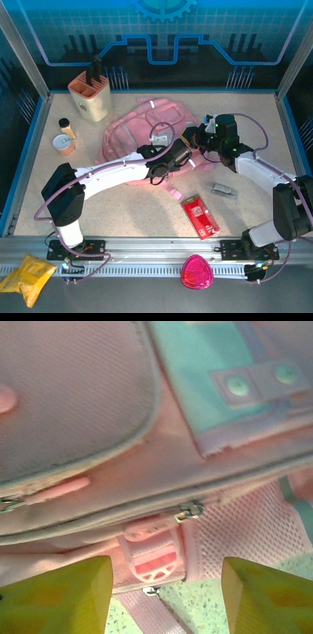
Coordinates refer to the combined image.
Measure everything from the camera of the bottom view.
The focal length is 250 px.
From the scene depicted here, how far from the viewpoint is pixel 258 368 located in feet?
0.481

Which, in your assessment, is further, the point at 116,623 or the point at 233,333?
the point at 116,623

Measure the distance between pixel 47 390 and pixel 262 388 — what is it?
0.116m

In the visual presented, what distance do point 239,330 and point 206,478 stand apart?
0.327 feet

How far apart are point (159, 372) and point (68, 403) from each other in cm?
5.1

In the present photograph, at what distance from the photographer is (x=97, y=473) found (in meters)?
0.129

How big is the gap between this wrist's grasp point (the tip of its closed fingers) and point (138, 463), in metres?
0.058

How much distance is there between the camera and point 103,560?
85mm

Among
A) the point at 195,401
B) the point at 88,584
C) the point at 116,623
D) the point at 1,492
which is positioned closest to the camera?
the point at 88,584

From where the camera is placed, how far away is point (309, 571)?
0.228 metres

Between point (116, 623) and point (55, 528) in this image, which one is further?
point (116, 623)

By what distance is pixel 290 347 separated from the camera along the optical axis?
0.158 m

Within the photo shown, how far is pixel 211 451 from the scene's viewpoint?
0.430 feet

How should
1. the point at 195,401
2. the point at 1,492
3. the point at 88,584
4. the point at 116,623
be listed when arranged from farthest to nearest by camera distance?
the point at 116,623, the point at 195,401, the point at 1,492, the point at 88,584

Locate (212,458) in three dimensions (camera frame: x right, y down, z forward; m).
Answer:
(0.030, -0.010, 0.133)

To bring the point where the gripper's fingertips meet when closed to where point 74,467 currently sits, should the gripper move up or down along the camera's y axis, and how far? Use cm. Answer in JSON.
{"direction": "up", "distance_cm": 3.9}

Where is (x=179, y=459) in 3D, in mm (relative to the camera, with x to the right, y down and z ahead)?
(12, -9, 132)

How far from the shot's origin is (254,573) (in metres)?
0.075

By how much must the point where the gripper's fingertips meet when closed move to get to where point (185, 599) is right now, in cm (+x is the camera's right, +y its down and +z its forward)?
(2.0, 6.7, 11.6)

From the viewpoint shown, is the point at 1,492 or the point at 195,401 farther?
the point at 195,401

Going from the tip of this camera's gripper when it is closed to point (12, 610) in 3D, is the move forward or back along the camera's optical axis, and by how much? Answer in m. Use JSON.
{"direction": "back", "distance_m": 0.034}

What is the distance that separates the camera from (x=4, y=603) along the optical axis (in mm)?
61

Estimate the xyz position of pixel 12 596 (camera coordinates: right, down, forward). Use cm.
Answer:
(-3.7, 3.0, 6.5)

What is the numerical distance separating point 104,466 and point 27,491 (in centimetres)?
3.7

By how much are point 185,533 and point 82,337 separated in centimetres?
12.1

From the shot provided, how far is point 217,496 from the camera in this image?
0.140m

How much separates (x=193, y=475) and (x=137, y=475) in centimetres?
2.8
